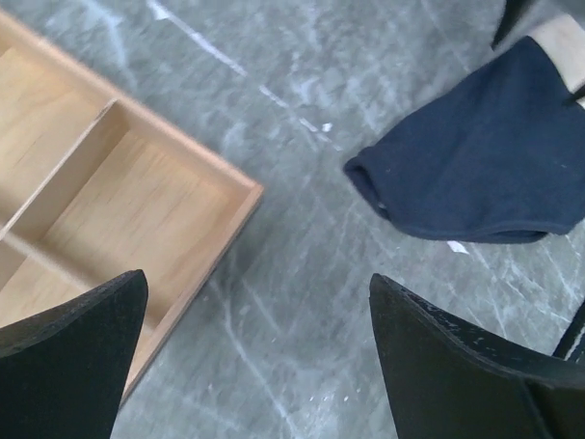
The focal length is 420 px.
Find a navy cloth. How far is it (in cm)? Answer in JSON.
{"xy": [491, 166], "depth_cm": 33.8}
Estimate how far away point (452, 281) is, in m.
0.329
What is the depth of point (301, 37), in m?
0.345
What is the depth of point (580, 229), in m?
0.350
